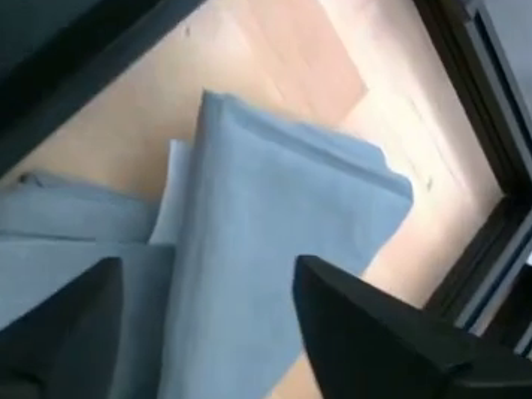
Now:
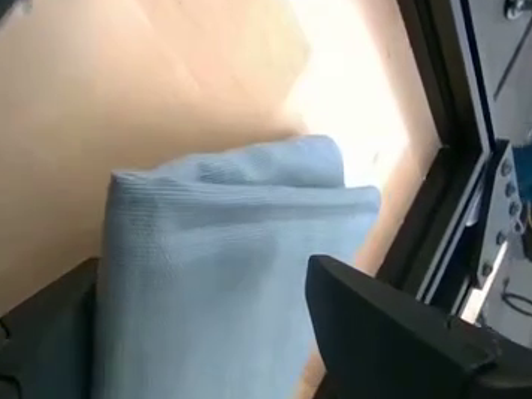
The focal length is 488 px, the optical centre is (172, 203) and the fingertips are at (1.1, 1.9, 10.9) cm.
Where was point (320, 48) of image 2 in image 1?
[375, 90]
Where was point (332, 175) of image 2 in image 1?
[367, 156]
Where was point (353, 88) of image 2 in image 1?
[405, 125]
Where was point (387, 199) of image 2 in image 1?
[442, 224]
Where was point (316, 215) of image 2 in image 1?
[342, 169]
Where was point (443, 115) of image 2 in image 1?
[499, 167]
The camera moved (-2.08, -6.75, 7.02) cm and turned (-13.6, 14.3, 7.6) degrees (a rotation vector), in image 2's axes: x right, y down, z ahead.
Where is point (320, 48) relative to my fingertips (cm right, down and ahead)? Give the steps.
Match in image 1: (375, 90)
Lens distortion: small
Without the rotation = (375, 90) rotated by (13.6, -14.3, -7.6) degrees = (230, -49)
Parallax in y = -49 - 48 = -97 px
Pixels from centre = -49 - 203 = -252 px
Depth = (focal length · move down - pixels from centre · move ahead) / parallax = (488 · (-6.75) - (-252) · 7.02) / (-97) = (-3294 - (-1769.04)) / (-97) = -1524.96 / (-97) = 15.7 cm
Right of the camera = (x - centre x) · depth / focal length = (320 - 172) · 15.7 / 488 = 4.8 cm
Down from the camera = (y - centre y) · depth / focal length = (48 - 203) · 15.7 / 488 = -5.0 cm
From the fingertips = (right, down, depth) - fingertips = (4.8, -5.0, 15.7) - (1.1, 1.9, 10.9) = (3.7, -6.9, 4.8) cm
Is that point where the fingertips would close? no
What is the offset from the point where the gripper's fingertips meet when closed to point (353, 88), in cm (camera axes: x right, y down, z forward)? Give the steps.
Match in image 1: (405, 125)
Lens distortion: small
Without the rotation = (405, 125) rotated by (13.6, -14.3, -7.6) degrees = (260, -12)
Parallax in y = -12 - 88 = -100 px
Pixels from centre = -12 - 203 = -215 px
Depth = (focal length · move down - pixels from centre · move ahead) / parallax = (488 · (-6.75) - (-215) · 7.02) / (-100) = (-3294 - (-1509.3)) / (-100) = -1784.7 / (-100) = 17.8 cm
Right of the camera = (x - centre x) · depth / focal length = (353 - 172) · 17.8 / 488 = 6.6 cm
Down from the camera = (y - centre y) · depth / focal length = (88 - 203) · 17.8 / 488 = -4.2 cm
From the fingertips = (right, down, depth) - fingertips = (6.6, -4.2, 17.8) - (1.1, 1.9, 10.9) = (5.5, -6.1, 6.9) cm
Is that point where the fingertips would close? no
